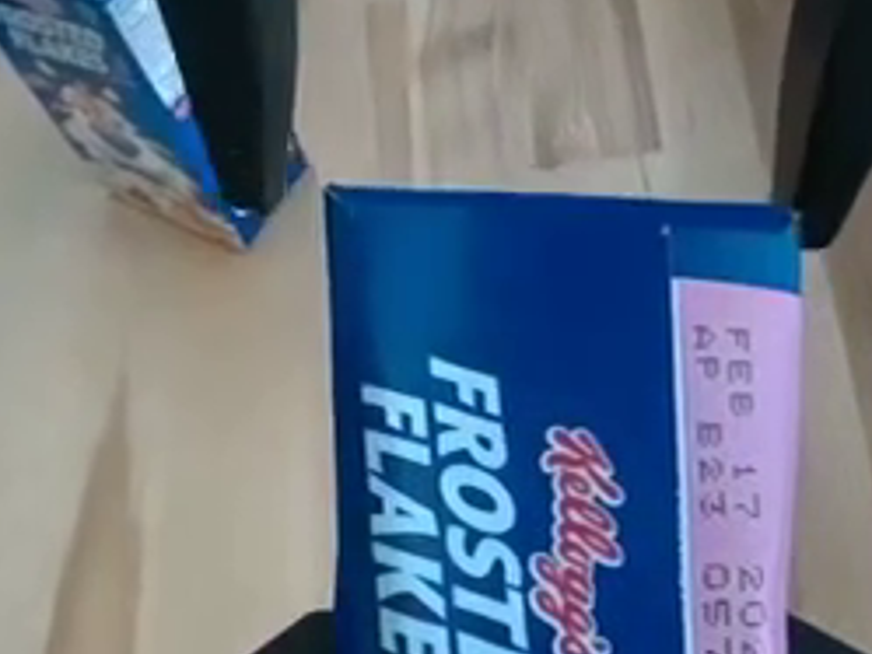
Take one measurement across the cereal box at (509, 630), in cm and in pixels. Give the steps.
Physical size ≈ 3.6 cm
Opposite edges: (337, 629), (786, 633)
Size in pixels = sqrt((786 - 337)^2 + (633 - 629)^2) = 449 px
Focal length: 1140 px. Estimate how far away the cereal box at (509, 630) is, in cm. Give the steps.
Distance from the camera = focal length * physical size / size in pixels = 1140 * 3.6 / 449 = 9.1 cm
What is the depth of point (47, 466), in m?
0.389
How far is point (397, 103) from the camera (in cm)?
42.7
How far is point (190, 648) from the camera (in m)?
0.351
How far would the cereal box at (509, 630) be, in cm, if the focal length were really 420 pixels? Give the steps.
Distance from the camera = focal length * physical size / size in pixels = 420 * 3.6 / 449 = 3.4 cm
